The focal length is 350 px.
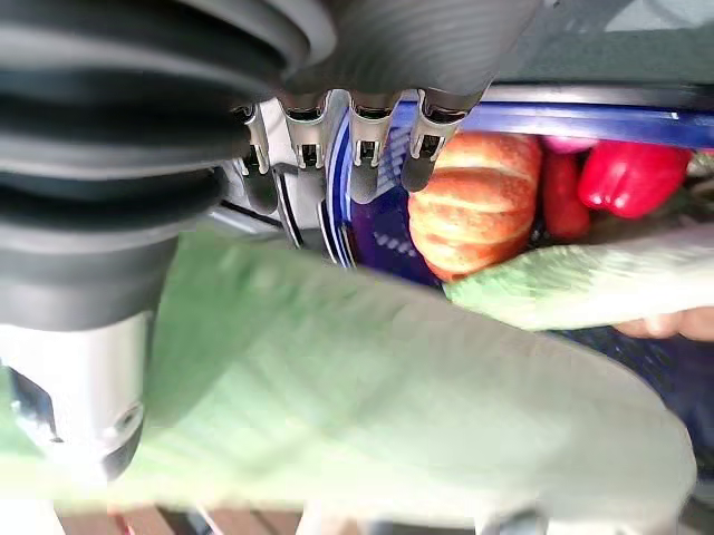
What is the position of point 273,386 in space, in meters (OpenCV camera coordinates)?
(-0.019, 0.030, 0.104)

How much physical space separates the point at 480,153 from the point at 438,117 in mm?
280

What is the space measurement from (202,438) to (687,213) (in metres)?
0.46

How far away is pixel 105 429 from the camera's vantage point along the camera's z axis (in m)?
0.07

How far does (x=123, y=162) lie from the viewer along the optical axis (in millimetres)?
44

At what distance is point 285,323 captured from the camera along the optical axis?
10.8 cm

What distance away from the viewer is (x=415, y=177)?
169 mm

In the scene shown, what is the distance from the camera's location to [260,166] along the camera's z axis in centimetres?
15.1

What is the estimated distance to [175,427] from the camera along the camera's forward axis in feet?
0.33

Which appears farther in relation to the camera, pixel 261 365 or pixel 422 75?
pixel 261 365

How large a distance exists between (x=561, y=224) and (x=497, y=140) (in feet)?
0.38

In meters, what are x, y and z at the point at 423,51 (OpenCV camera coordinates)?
(0.017, -0.047, 0.074)

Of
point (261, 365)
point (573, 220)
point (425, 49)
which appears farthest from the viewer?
point (573, 220)

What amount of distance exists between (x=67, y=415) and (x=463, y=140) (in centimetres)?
40.2

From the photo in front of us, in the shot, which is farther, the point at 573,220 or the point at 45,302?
the point at 573,220

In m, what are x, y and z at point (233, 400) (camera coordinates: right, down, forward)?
(-0.030, 0.034, 0.102)

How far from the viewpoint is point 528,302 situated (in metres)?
0.38

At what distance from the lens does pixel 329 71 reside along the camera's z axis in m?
0.08

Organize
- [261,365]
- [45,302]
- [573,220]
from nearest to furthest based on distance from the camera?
[45,302] → [261,365] → [573,220]

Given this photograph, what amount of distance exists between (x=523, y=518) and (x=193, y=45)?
0.645ft

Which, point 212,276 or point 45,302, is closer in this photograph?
point 45,302

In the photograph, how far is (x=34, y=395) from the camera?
0.204 feet
